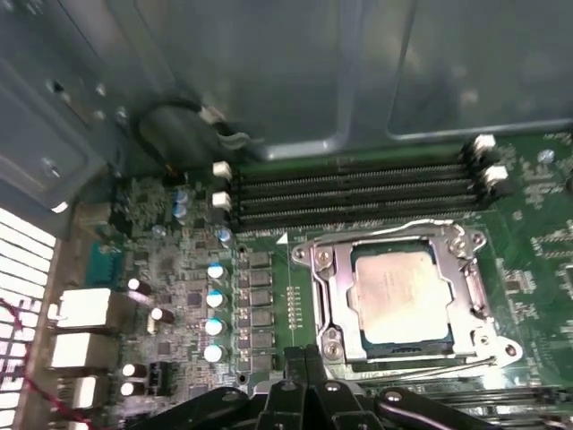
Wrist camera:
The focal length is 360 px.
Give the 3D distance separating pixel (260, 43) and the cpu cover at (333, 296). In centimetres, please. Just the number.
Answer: 12.2
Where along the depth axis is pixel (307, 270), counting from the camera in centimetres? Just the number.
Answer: 18.9
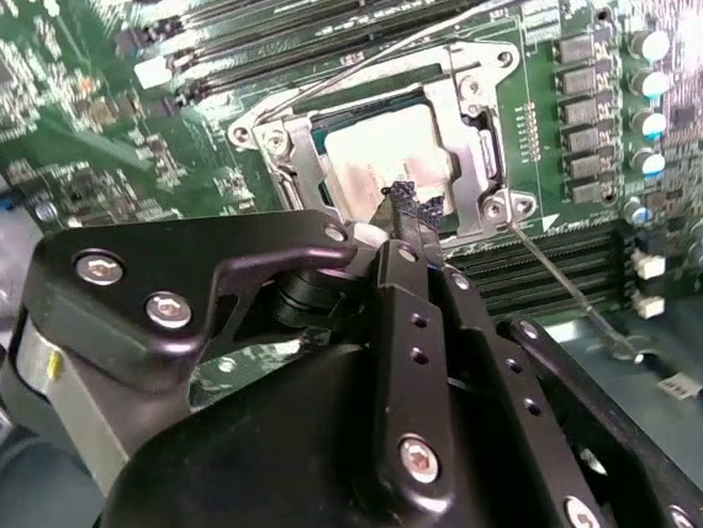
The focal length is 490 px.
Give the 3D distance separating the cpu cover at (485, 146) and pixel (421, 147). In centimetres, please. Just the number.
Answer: 2.1
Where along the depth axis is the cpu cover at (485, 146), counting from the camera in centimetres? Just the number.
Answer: 16.3
